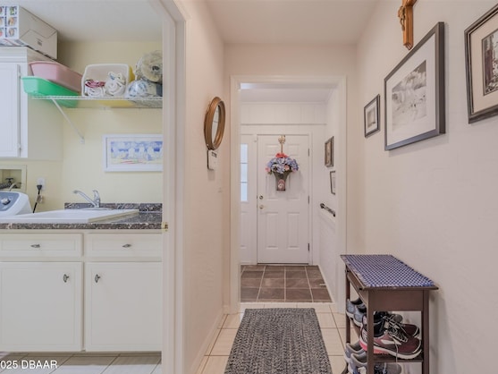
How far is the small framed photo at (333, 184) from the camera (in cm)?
311.7
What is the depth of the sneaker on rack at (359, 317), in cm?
139.7
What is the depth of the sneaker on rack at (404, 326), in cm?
124.8
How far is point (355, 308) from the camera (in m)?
1.52
